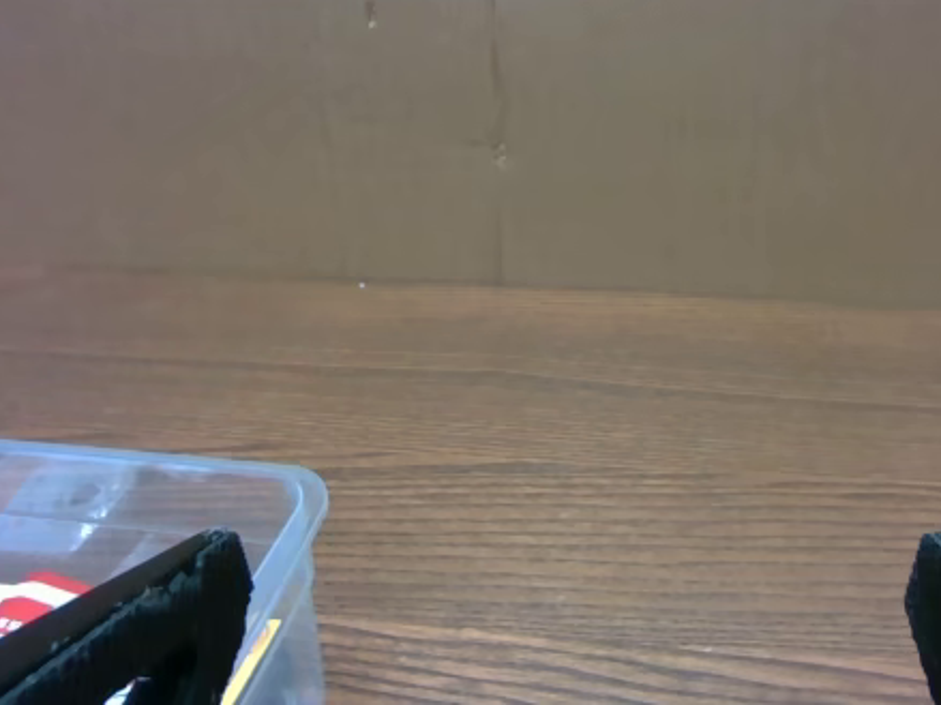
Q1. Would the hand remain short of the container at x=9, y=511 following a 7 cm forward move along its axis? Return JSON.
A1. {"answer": true}

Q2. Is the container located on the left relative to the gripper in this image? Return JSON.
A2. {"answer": true}

